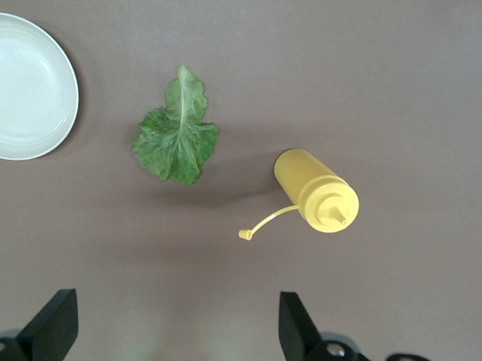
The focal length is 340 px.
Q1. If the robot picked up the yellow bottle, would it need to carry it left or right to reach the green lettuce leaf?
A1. left

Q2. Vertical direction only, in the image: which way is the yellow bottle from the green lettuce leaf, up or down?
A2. down

